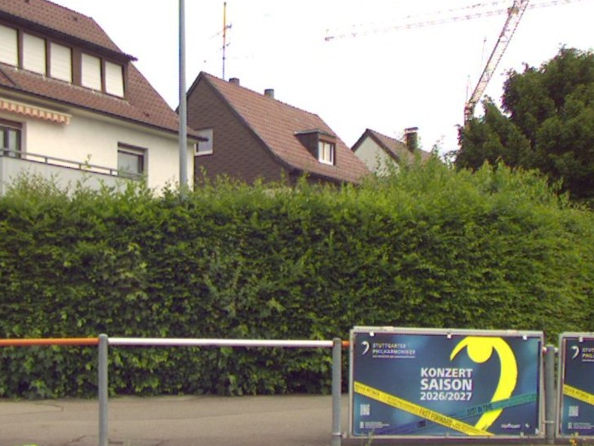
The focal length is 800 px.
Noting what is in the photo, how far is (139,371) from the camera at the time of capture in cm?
1010

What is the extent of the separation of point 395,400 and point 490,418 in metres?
0.94

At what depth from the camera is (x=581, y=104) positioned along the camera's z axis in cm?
2181

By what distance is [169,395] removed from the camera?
32.5 ft

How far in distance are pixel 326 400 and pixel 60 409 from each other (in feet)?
10.3

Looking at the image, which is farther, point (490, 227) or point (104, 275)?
point (490, 227)

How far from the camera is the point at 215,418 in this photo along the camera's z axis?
27.1ft

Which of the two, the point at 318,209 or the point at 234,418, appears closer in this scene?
the point at 234,418

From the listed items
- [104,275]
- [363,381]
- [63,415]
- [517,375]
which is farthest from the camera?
[104,275]

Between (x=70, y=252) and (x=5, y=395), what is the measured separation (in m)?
1.95

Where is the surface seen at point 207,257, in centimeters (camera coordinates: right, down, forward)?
(-115, 42, 1023)

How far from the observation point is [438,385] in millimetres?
7451

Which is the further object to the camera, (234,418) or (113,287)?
(113,287)

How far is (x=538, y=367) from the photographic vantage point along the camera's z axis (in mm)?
7738

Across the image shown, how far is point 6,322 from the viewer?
9.71 m

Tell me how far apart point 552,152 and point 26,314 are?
1596cm

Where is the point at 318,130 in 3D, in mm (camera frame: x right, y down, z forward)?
(806, -3736, 35170)

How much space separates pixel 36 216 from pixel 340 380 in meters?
4.84

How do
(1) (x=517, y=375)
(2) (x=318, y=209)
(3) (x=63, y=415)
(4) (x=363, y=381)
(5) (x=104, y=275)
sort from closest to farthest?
(4) (x=363, y=381), (1) (x=517, y=375), (3) (x=63, y=415), (5) (x=104, y=275), (2) (x=318, y=209)

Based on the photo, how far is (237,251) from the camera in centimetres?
1014

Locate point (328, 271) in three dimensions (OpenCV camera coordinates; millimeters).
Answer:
(380, 604, 10624)

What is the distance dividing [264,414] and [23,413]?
262 cm

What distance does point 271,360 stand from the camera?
10.3 m
